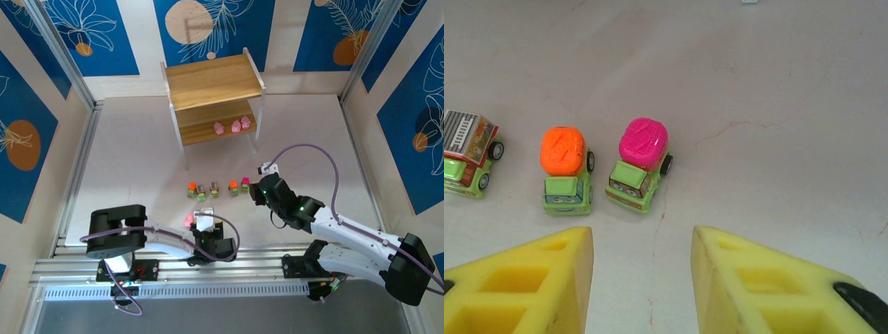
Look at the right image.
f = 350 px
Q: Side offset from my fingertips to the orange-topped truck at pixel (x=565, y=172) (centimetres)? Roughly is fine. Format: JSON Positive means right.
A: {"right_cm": -4}
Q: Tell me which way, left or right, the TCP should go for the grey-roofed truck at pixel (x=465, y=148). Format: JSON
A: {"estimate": "left"}
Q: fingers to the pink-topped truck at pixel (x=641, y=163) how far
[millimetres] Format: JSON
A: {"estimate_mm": 106}
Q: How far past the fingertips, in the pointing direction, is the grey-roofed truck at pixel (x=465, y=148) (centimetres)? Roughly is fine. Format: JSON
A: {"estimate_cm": 11}
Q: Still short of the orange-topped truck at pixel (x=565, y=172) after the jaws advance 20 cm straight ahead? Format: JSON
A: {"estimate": false}
